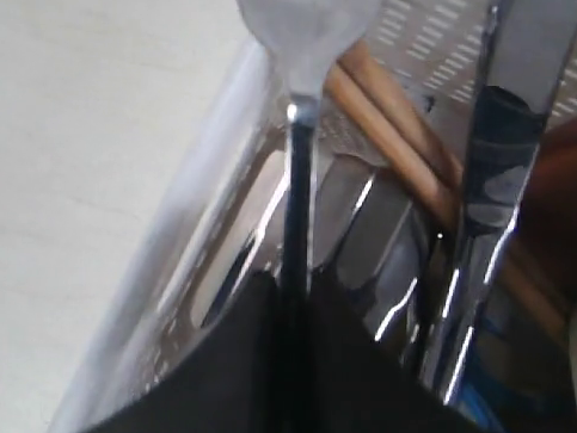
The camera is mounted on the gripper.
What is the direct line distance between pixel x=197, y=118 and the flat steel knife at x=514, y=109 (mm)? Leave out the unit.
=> 111
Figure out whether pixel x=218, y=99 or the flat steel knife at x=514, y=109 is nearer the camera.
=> flat steel knife at x=514, y=109
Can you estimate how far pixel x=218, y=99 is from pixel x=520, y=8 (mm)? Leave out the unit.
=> 111
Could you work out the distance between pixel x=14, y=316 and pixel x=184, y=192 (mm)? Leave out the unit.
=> 73
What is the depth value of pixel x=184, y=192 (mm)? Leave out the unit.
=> 193
